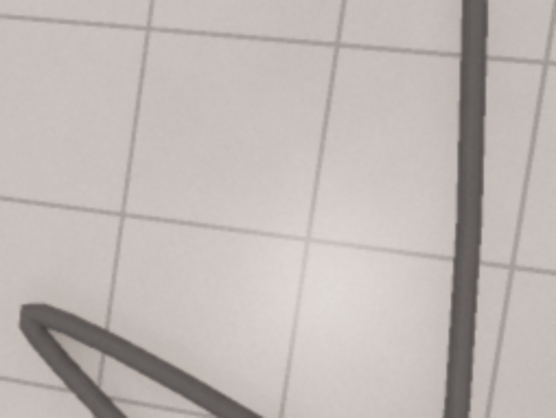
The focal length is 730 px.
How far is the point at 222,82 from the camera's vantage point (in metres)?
0.201

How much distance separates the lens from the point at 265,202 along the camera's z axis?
197mm

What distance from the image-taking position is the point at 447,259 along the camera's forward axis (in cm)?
19.3

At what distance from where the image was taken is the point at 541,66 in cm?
19.6

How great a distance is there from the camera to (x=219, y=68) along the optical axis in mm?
201
